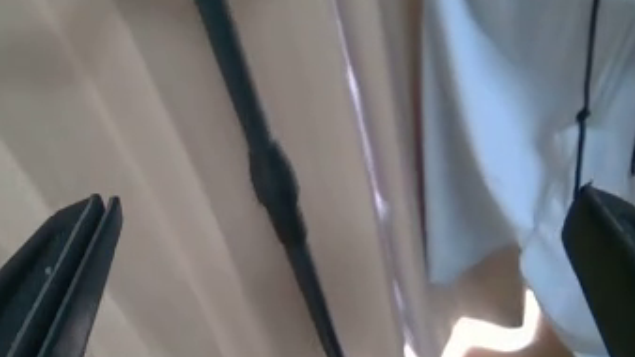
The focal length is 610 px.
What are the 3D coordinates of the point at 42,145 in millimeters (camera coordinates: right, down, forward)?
(-294, -35, 647)

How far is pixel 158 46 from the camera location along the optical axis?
0.624 m

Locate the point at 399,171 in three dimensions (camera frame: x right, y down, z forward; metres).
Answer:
(0.104, -0.007, 0.802)

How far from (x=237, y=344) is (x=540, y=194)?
0.508 m

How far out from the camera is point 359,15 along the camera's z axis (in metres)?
0.648

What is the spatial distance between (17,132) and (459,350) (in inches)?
35.85

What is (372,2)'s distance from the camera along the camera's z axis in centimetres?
64.2

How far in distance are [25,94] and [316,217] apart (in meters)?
0.388

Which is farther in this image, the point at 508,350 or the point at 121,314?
the point at 508,350

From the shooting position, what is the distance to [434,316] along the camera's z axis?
3.530 feet

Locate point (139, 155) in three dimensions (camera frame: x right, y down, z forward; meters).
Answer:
(-0.197, -0.025, 0.675)

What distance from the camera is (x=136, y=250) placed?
2.501 ft

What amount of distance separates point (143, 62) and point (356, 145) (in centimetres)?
27.0

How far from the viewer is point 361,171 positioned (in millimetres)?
787

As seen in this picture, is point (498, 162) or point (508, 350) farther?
point (508, 350)

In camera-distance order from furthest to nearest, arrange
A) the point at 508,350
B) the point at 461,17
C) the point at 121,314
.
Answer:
the point at 508,350 > the point at 121,314 > the point at 461,17

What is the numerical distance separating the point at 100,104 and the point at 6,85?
8.9cm

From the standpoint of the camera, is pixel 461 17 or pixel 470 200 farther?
pixel 470 200

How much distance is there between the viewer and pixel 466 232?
36.40 inches

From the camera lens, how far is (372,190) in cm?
81.1

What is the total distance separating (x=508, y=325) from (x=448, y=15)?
0.802 metres

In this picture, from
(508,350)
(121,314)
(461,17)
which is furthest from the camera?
(508,350)

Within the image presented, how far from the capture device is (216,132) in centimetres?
70.4
